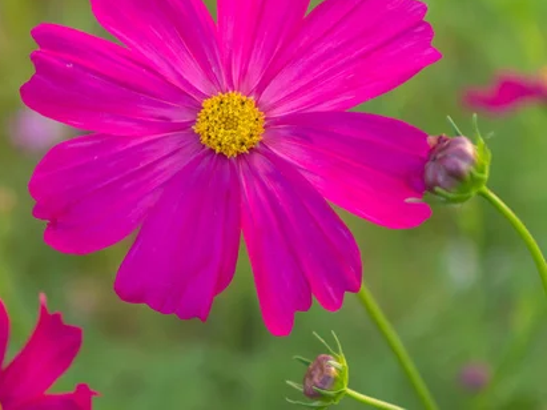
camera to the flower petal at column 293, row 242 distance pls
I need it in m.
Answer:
0.252 m.
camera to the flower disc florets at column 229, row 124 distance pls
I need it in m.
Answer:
0.263 m.
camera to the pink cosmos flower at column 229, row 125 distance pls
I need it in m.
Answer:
0.262 m.
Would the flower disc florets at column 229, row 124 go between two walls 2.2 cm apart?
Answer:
Yes.
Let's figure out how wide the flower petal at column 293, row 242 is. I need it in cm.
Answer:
1.7 cm.
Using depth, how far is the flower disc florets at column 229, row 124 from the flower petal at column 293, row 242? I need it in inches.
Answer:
1.0 in.
